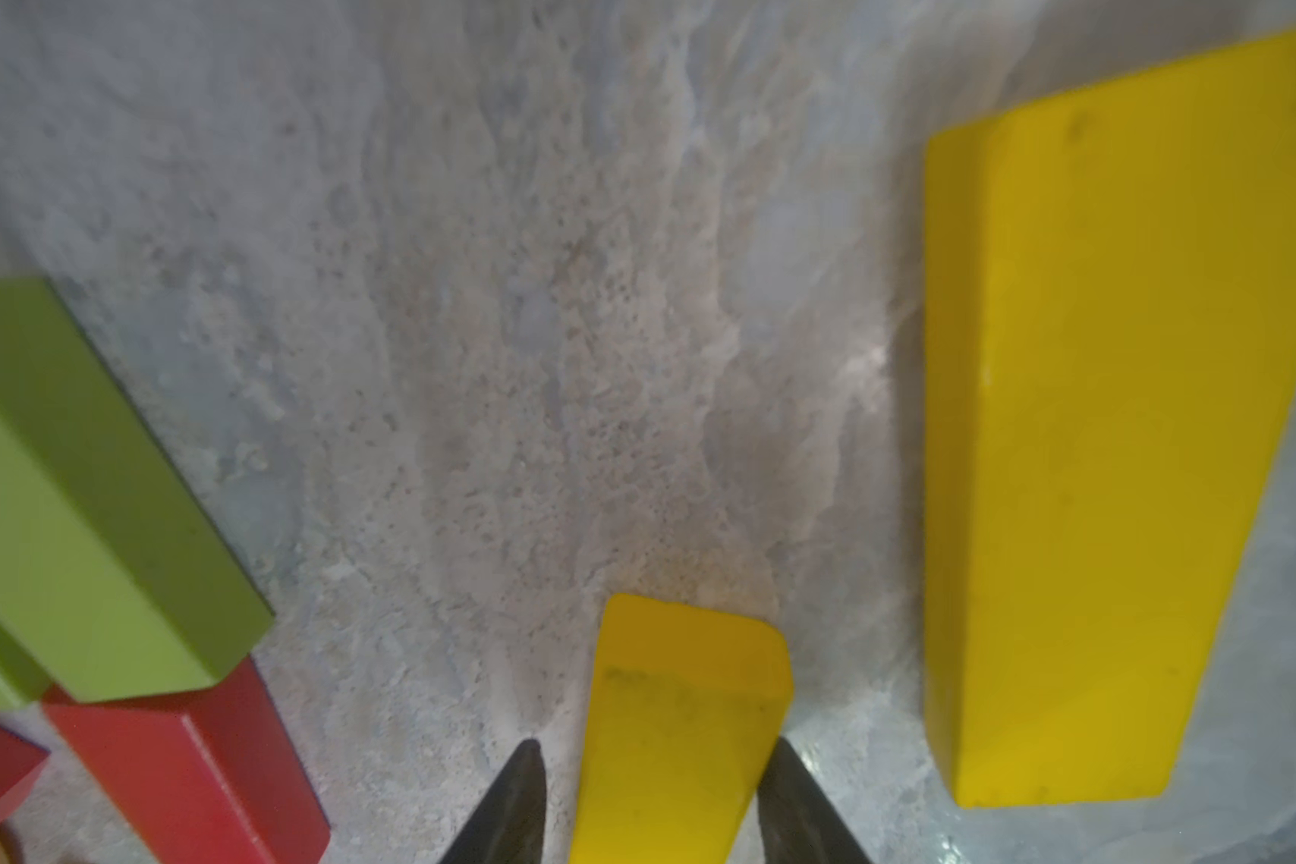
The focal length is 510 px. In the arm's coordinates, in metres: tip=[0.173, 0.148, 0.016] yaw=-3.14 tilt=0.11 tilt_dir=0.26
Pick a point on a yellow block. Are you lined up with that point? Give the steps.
Yellow block: at (1137, 210)
Spot straight below the gripper: (660, 750)
Offset right in the image ≈ 0.043 m
Offset up in the image ≈ 0.086 m
Image right, in the arm's axes = (cos(yaw), sin(yaw)) = (cos(-3.14), sin(-3.14)) = (-1.000, -0.002)
Image up, in the arm's axes = (-sin(yaw), cos(yaw)) = (0.002, -1.000)
Move = offset right · image right + offset up · image up = 0.043 · (-1.000, -0.002) + 0.086 · (0.002, -1.000) = (-0.043, -0.086) m
Target = tip + move = (0.173, 0.148) + (-0.043, -0.086) = (0.130, 0.062) m
Distance to move = √((-0.043)² + (-0.086)²) = 0.096 m
Lined up (within 0.02 m)? 0.096 ≥ 0.02, so no
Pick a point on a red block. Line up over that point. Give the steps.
Red block: at (191, 760)
Spot straight below the gripper: (660, 750)
Offset right in the image ≈ -0.086 m
Offset up in the image ≈ -0.002 m
Image right, in the arm's axes = (cos(yaw), sin(yaw)) = (cos(-3.14), sin(-3.14)) = (-1.000, -0.002)
Image up, in the arm's axes = (-sin(yaw), cos(yaw)) = (0.002, -1.000)
Move = offset right · image right + offset up · image up = -0.086 · (-1.000, -0.002) + (-0.002) · (0.002, -1.000) = (0.086, 0.002) m
Target = tip + move = (0.173, 0.148) + (0.086, 0.002) = (0.259, 0.150) m
Distance to move = √(0.086² + 0.002²) = 0.086 m
Lined up to begin with (within 0.02 m)? 0.086 ≥ 0.02, so no
